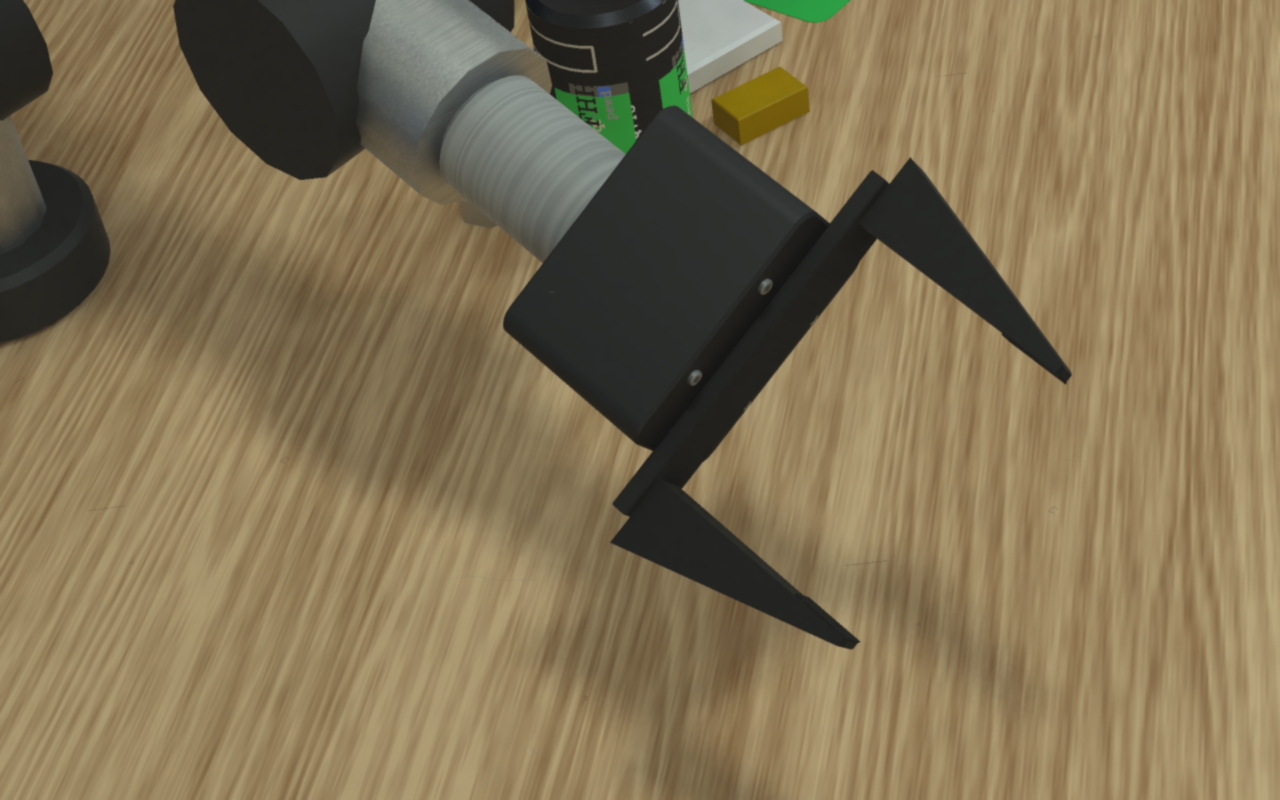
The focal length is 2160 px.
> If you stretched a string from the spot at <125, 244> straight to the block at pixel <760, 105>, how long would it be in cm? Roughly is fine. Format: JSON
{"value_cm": 31}
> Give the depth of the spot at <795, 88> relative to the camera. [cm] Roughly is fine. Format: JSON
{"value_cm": 104}
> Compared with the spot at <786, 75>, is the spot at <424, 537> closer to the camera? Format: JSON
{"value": true}
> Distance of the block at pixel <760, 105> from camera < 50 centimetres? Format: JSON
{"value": false}
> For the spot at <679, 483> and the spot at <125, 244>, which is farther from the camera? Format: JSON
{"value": "spot at <125, 244>"}
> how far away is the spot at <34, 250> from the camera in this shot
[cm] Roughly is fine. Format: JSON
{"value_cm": 99}
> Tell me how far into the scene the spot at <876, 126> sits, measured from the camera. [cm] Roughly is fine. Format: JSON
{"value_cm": 104}
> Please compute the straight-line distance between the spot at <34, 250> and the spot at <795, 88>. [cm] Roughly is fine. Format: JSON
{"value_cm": 36}
